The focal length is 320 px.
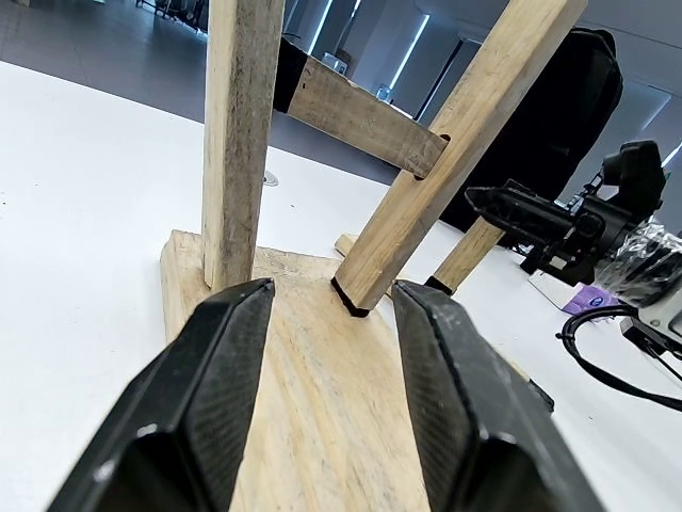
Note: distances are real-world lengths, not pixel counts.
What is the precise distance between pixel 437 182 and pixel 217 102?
0.410 ft

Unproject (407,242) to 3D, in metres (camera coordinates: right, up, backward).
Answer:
(0.042, 0.019, -0.205)

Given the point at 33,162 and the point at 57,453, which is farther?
the point at 33,162

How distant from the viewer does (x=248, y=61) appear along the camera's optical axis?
0.379ft

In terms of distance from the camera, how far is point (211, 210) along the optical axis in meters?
0.149

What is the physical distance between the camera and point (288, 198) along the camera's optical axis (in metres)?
0.403

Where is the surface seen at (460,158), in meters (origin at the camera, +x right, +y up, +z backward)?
(0.069, 0.066, -0.186)

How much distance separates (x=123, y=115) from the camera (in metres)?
0.352

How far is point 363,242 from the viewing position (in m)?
0.223

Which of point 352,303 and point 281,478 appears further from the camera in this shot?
point 352,303

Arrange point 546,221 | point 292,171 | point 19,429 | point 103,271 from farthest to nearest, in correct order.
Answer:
point 292,171
point 546,221
point 103,271
point 19,429

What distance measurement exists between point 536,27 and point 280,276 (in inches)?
7.83

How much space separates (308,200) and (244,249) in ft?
0.962

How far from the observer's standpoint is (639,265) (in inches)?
8.46

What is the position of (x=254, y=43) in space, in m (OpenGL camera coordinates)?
(-0.031, 0.081, -0.114)

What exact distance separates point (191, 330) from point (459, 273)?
10.07 inches

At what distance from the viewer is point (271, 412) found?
0.136 m

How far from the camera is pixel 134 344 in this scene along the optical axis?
0.158 m

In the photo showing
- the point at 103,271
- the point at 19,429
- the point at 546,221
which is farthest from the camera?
the point at 546,221

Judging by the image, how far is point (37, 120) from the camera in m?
0.266

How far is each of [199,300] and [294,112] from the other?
0.102m
